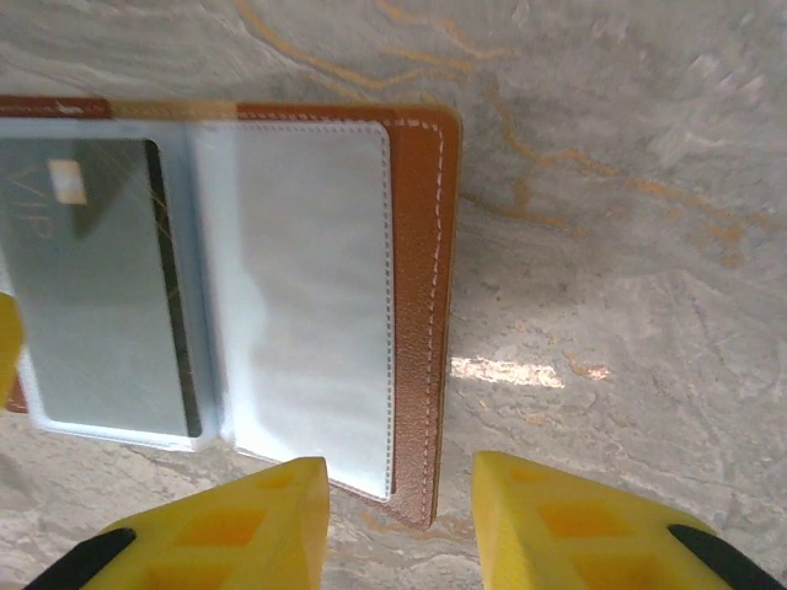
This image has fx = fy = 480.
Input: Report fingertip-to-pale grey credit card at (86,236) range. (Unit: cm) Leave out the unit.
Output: 10.2
